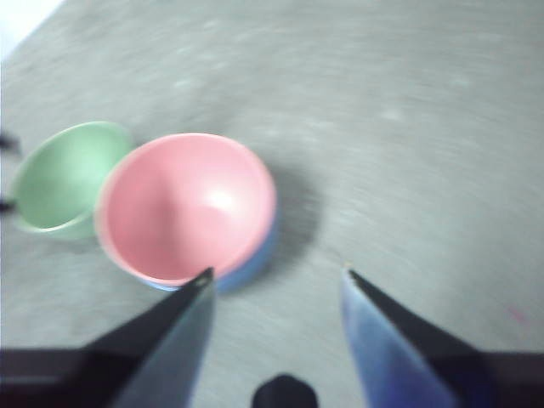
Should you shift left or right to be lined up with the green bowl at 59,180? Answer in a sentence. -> To reach the green bowl at 59,180, the hand has to go left.
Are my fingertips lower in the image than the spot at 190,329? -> No.
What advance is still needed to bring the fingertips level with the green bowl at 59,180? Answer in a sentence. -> To be level with the green bowl at 59,180, the gripper must still advance 13.3 in.
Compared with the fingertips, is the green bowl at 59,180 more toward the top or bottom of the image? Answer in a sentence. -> The green bowl at 59,180 is nearer the top of the image than the fingertips.
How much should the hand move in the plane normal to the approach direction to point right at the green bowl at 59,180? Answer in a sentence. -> In the gripper's own frame, pointing the fingers straight at the green bowl at 59,180 calls for a shift of 10.6 in left and 2.9 in down.
